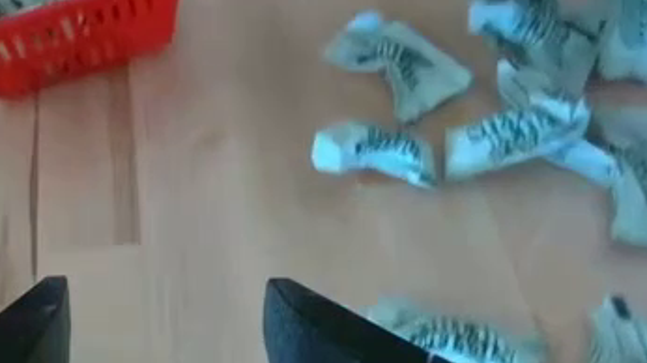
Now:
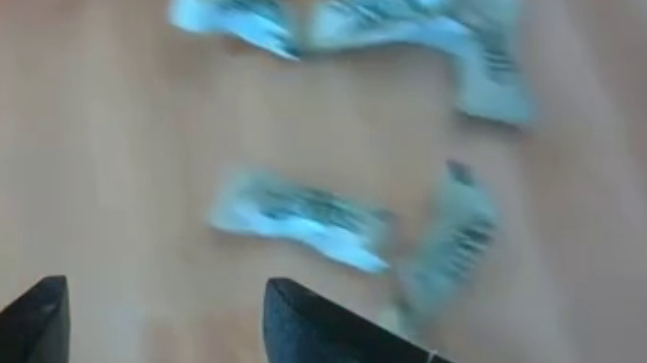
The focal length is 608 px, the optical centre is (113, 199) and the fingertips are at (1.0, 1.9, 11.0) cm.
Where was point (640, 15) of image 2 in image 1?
out of view
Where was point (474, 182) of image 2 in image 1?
[637, 318]
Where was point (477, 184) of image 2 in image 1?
[642, 319]
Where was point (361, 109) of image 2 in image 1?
[506, 236]
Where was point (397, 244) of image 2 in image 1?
out of view
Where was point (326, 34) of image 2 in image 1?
[462, 160]
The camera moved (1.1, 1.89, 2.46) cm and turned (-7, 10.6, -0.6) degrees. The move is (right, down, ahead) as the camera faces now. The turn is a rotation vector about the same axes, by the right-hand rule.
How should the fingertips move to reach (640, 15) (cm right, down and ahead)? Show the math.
In image 1: out of view, so can't triangulate
Estimated depth ≈ 22.7 cm
Right of the camera ≈ 20.0 cm
Down from the camera ≈ -7.0 cm
Offset = (right, down, depth) - fingertips = (20.0, -7.0, 22.7) - (1.0, 1.9, 11.0) = (19.0, -8.9, 11.7) cm
Between the fingers? no
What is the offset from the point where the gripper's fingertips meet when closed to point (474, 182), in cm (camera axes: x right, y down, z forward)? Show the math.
In image 1: (637, 318)
Lens distortion: small
Corrected for the turn = (637, 318) rotated by (7, -10.6, 0.6) degrees = (460, 236)
Parallax in y = 236 - 182 = 54 px
Pixels from centre = 236 - 199 = 37 px
Depth = (focal length * move down - pixels from centre * move ahead) / parallax = (608 * 1.89 - 37 * 2.46) / 54 = (1149.12 - 91.02) / 54 = 1058.1 / 54 = 19.6 cm
Right of the camera = (x - centre x) * depth / focal length = (474 - 113) * 19.6 / 608 = 11.6 cm
Down from the camera = (y - centre y) * depth / focal length = (182 - 199) * 19.6 / 608 = -0.5 cm
Offset = (right, down, depth) - fingertips = (11.6, -0.5, 19.6) - (1.0, 1.9, 11.0) = (10.6, -2.4, 8.6) cm
Between the fingers? no
